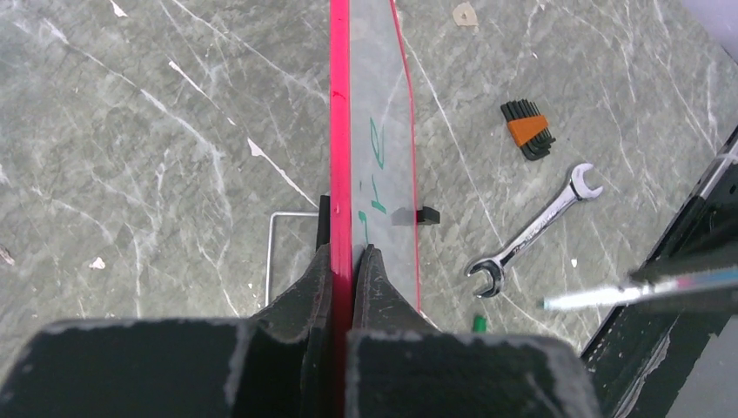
The photo places the spot at <451, 55> at a depth of 0.451 m.
The distance from the camera to the spot at <605, 64> is 0.500 m.
From where the picture was taken, the spot at <281, 290> is about 0.369 m away.
The distance between the camera and the spot at <476, 285> comes out to 0.414 m.
